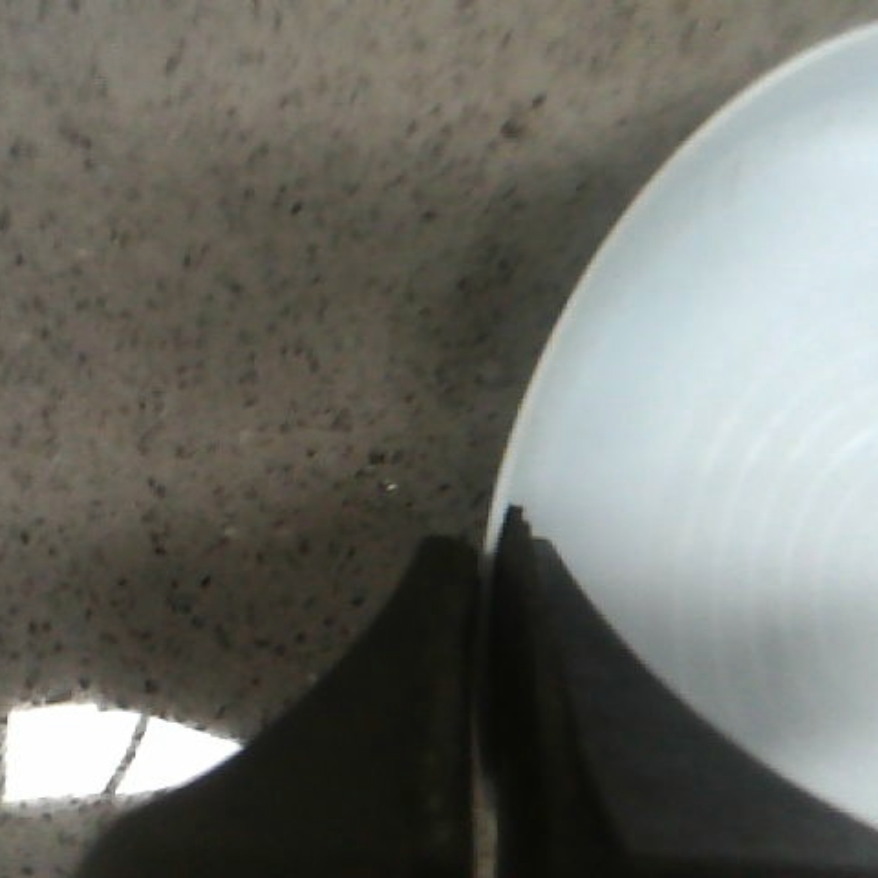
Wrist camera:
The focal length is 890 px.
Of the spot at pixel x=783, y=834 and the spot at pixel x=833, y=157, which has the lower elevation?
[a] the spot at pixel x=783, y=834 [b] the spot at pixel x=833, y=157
b
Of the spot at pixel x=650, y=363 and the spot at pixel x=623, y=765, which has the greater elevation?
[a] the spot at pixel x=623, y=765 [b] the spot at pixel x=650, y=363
a
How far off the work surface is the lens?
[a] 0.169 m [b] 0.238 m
a
